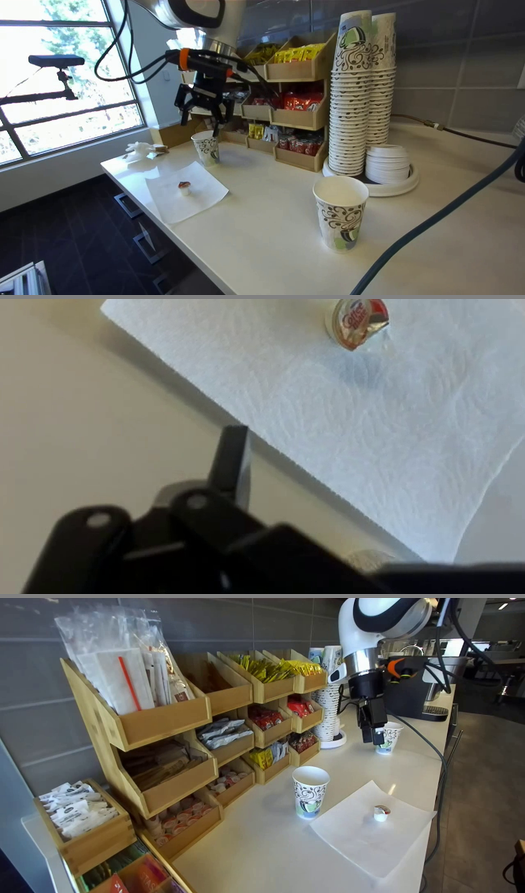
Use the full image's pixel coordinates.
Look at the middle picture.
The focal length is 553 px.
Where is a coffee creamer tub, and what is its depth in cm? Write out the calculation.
Position in the image: (358, 320)
Edge pixels: (330, 336), (380, 299)
Size in the image = √((380 − 330)² + (336 − 299)²) = 62 px
Actual size ≈ 3.6 cm
Depth = focal length × actual size / size in the image = 553 × 3.6 / 62 = 32.1 cm
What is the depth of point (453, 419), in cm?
38.0
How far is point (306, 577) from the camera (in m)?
0.086
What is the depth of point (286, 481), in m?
0.341
